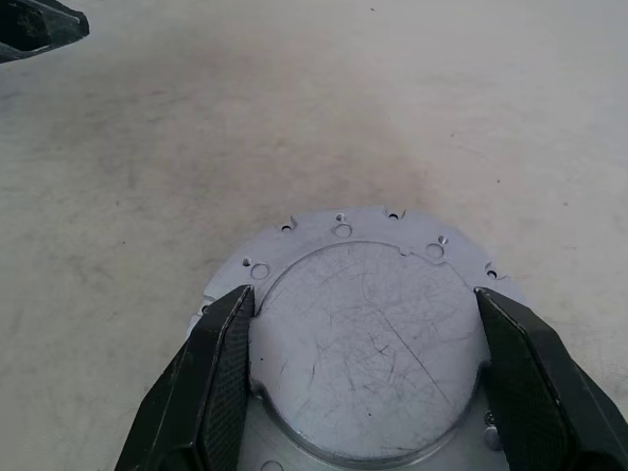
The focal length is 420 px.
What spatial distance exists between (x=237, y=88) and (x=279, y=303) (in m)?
0.149

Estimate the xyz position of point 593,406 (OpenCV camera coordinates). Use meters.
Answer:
(0.044, 0.027, 0.065)

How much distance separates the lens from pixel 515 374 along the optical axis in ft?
0.263

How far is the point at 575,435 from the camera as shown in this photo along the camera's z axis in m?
0.062

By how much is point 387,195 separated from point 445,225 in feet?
0.167

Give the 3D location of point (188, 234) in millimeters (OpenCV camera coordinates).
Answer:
(-47, 0, 157)

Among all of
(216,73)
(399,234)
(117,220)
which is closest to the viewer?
(399,234)

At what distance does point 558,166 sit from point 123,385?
0.183m

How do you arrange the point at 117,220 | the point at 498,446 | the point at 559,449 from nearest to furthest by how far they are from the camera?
1. the point at 559,449
2. the point at 498,446
3. the point at 117,220

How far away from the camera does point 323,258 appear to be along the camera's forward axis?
0.111 meters

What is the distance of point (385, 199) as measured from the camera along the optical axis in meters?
0.167

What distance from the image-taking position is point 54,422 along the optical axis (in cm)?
11.6

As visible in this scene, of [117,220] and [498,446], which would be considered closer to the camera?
[498,446]

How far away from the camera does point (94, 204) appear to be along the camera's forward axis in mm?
168

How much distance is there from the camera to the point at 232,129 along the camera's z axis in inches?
7.70

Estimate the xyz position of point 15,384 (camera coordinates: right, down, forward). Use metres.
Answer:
(-0.089, 0.044, 0.124)

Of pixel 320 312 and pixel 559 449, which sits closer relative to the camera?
pixel 559 449

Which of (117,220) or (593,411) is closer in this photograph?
(593,411)

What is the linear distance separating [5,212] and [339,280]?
14.5 cm

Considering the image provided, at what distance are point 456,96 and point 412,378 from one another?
0.162m

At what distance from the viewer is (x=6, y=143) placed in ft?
0.637

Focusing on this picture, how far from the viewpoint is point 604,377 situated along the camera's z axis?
11.9 centimetres

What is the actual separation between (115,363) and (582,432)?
4.74 inches
